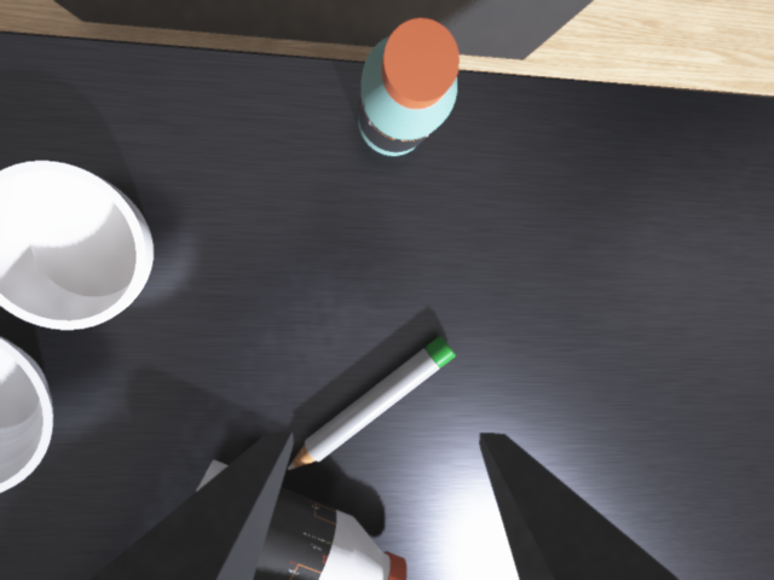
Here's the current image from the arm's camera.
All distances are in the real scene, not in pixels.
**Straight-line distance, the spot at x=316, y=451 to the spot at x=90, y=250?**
Approximately 0.19 m

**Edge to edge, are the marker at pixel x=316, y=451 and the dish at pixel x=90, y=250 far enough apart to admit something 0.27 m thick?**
No

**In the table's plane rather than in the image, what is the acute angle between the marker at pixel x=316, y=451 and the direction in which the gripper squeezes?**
Approximately 38 deg

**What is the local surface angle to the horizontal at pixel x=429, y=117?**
Approximately 64 deg

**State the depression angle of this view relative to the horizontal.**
Approximately 77 deg

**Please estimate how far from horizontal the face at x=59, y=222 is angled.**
Approximately 0 deg

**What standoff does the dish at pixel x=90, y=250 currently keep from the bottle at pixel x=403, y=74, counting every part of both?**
Approximately 0.14 m

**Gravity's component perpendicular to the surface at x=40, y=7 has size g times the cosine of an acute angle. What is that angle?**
Approximately 0 deg

